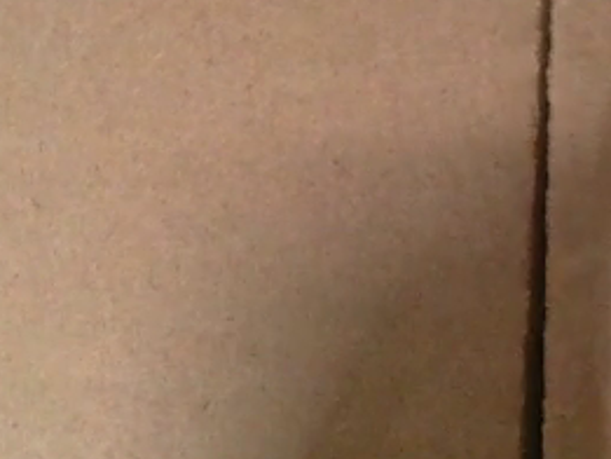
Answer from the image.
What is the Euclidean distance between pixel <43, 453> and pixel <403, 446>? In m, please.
0.047 metres
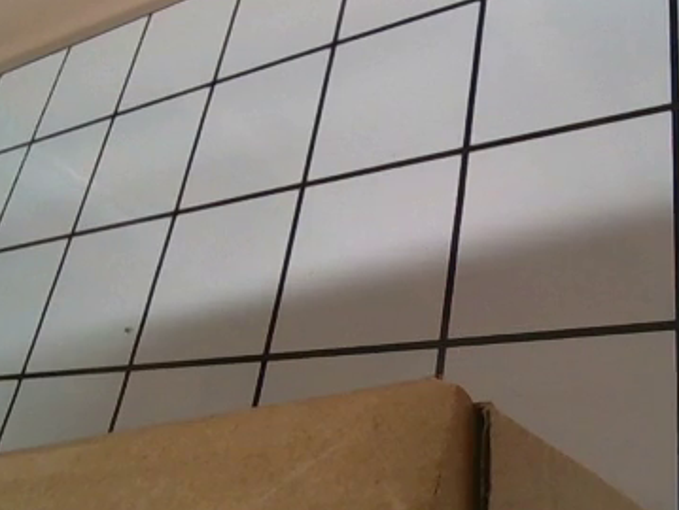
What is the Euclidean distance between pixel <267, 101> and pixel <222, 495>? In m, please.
0.377 metres
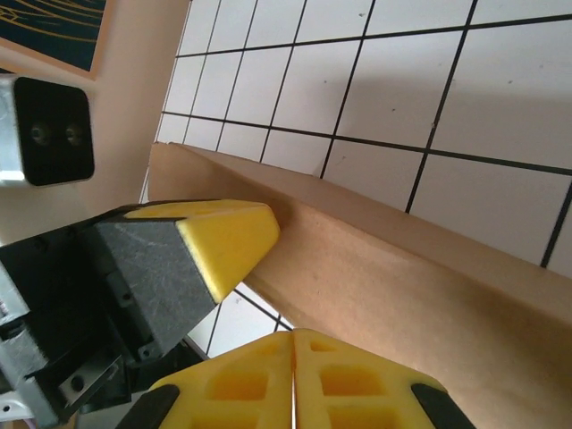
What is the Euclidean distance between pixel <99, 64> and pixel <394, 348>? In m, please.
0.671 metres
